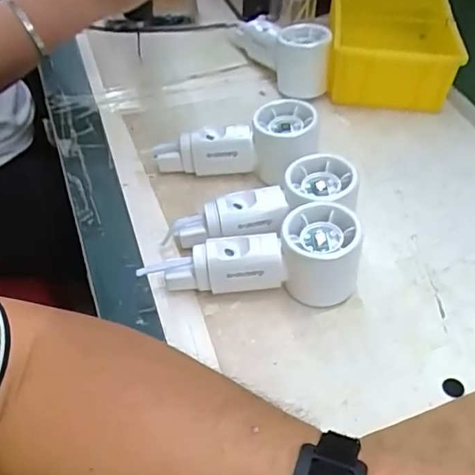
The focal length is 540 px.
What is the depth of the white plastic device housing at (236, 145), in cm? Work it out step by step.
Edge pixels: (159, 172), (317, 114)
Actual size ≈ 15.6 cm
Size in pixels = √((317 - 159)² + (172 - 114)²) = 168 px
Distance = focal length × actual size / size in pixels = 540 × 15.6 / 168 = 50.1 cm
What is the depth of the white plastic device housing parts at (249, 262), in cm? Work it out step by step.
Edge pixels: (137, 270), (350, 296)
Actual size ≈ 16.0 cm
Size in pixels = √((350 - 137)² + (296 - 270)²) = 215 px
Distance = focal length × actual size / size in pixels = 540 × 16.0 / 215 = 40.2 cm
